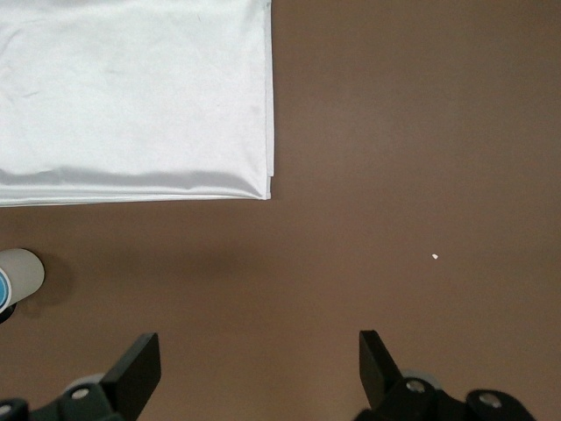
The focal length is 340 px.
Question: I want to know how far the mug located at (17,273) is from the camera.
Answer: Looks like 21 inches.

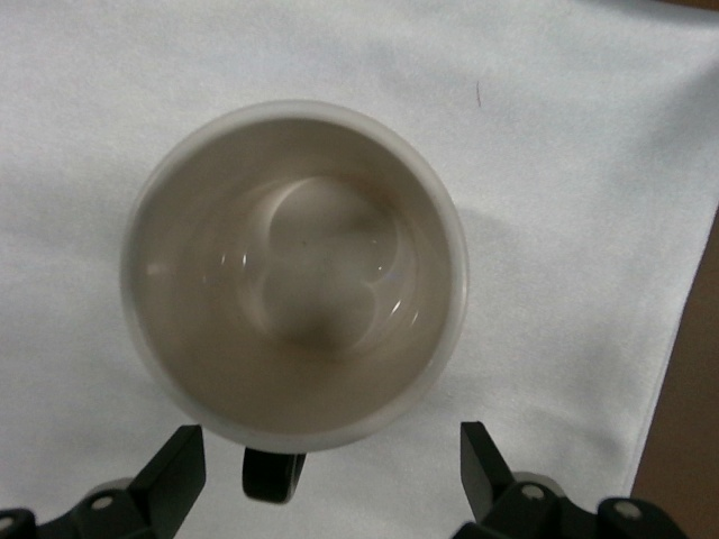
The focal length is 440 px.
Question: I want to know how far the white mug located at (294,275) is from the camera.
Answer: Looks like 8 inches.

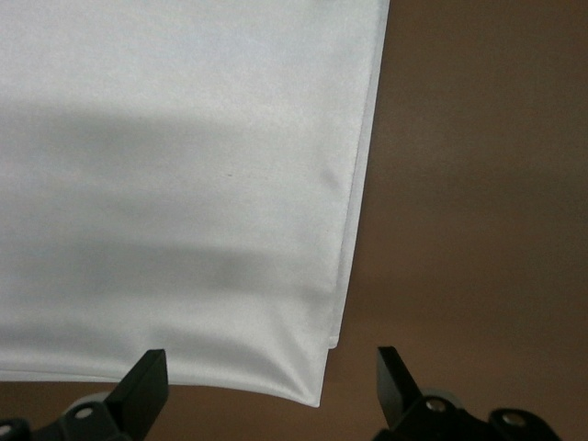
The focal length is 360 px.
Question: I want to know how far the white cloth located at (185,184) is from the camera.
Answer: Looks like 9 inches.

